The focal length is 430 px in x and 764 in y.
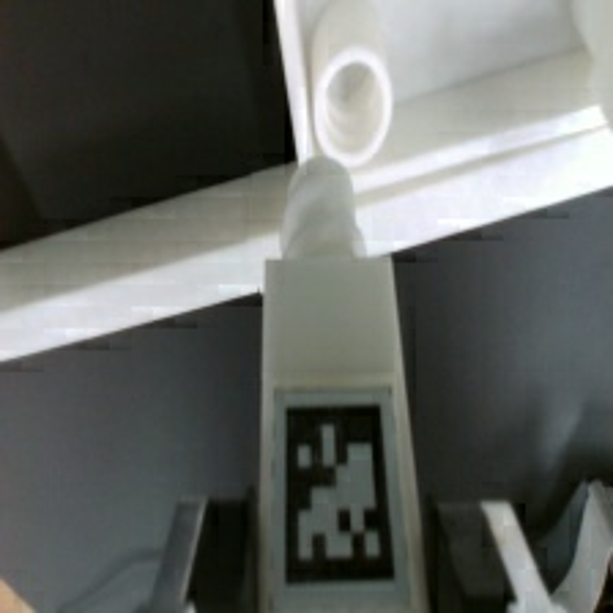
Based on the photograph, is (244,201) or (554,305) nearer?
(244,201)

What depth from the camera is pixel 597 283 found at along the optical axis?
271mm

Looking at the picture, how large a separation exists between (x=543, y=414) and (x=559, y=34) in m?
0.186

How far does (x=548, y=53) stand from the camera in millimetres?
203

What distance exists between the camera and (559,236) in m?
0.255

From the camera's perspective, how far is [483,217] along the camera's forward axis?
20.6 cm

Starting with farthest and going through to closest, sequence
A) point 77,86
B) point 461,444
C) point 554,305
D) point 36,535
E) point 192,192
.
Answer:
point 36,535, point 461,444, point 554,305, point 192,192, point 77,86

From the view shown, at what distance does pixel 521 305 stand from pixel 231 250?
18.6 centimetres

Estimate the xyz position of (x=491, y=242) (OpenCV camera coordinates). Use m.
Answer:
(0.106, -0.020, 0.254)

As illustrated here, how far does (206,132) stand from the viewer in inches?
8.58

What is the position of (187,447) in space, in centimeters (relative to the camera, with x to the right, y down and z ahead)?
(-9.6, 6.4, 33.5)

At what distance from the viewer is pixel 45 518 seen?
0.374m

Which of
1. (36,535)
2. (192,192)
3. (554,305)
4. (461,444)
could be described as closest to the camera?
(192,192)

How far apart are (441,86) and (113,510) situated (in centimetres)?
32.4

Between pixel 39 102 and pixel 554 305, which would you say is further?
pixel 554 305

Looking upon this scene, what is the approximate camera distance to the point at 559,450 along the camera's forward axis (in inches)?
13.79

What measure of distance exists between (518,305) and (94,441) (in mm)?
307

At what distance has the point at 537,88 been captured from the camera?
0.648 feet

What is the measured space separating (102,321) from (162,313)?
0.106ft

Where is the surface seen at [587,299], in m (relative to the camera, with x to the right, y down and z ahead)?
(0.176, -0.001, 0.277)

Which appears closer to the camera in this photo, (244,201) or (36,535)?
(244,201)

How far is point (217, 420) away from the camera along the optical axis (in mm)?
321

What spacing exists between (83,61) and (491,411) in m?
0.292
